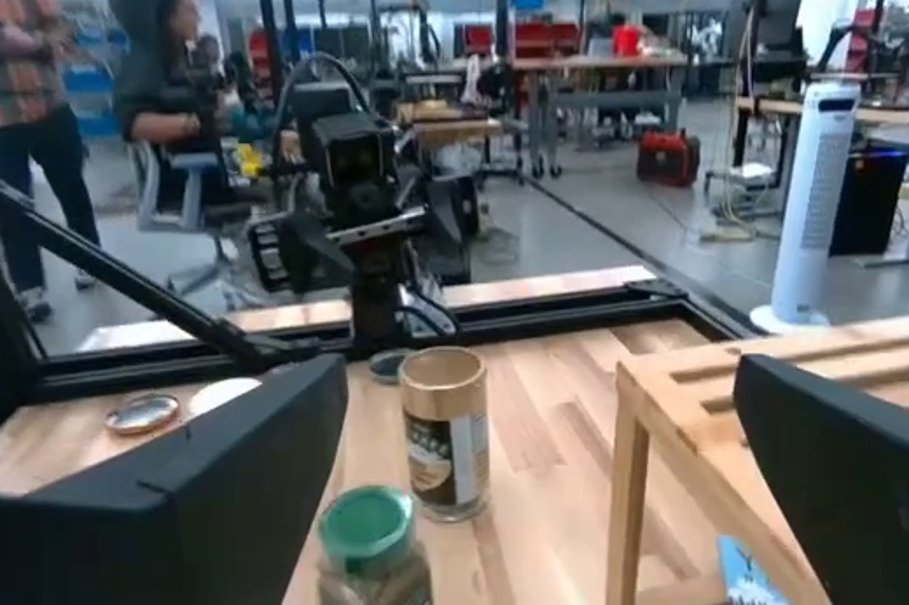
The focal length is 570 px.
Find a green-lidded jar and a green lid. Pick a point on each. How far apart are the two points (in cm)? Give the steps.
Green-lidded jar: pixel (374, 570), depth ≈ 25.2 cm
Green lid: pixel (367, 518), depth ≈ 26.4 cm
Gap across the image ≈ 1.9 cm
Depth gap = 26.4 − 25.2 = 1.2 cm
Straight-line distance = √(gap across the image² + depth gap²) = √(1.9² + 1.2²) = 2.2 cm
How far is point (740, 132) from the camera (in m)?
4.069
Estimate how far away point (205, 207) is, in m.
2.320
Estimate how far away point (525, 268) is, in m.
2.935
